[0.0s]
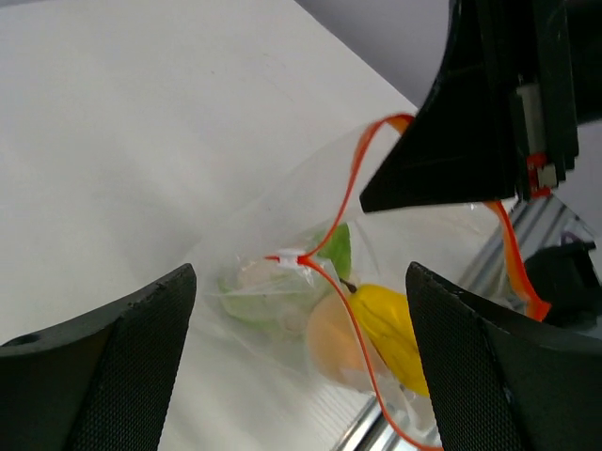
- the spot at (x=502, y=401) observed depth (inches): 3
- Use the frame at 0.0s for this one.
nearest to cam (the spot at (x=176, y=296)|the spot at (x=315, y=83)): spot at (x=176, y=296)
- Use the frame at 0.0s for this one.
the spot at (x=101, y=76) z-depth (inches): 20
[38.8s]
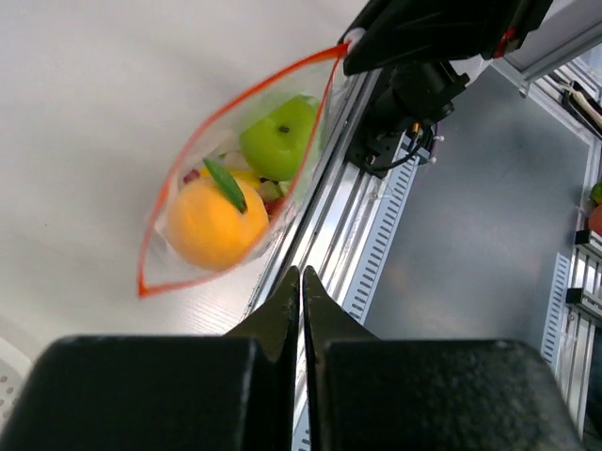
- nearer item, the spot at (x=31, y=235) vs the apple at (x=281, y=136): apple at (x=281, y=136)
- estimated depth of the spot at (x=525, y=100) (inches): 29
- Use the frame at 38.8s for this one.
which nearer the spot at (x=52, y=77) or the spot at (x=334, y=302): spot at (x=334, y=302)
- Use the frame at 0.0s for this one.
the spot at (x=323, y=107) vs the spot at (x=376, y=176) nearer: spot at (x=376, y=176)
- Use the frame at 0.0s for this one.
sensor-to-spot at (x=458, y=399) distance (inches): 4
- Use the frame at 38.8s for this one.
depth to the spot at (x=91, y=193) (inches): 16
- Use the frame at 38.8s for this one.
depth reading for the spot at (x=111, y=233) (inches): 16
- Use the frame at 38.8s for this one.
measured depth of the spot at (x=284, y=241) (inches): 19
